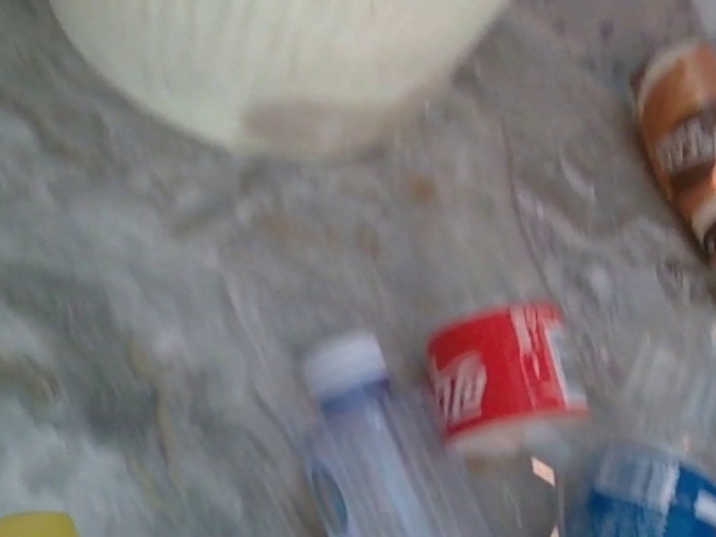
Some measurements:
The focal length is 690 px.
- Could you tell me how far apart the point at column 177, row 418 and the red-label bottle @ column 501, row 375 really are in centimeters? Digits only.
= 12.7
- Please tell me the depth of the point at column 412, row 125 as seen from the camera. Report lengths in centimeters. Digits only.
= 38.4
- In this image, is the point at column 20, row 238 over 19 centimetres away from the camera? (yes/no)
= Yes
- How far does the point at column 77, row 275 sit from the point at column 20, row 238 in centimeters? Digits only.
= 2.7
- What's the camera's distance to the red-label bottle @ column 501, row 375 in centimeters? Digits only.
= 26.0
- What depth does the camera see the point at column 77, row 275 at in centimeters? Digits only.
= 28.4
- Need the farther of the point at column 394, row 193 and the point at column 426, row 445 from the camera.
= point at column 394, row 193
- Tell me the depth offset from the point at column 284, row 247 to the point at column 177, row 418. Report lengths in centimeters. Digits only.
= -5.4
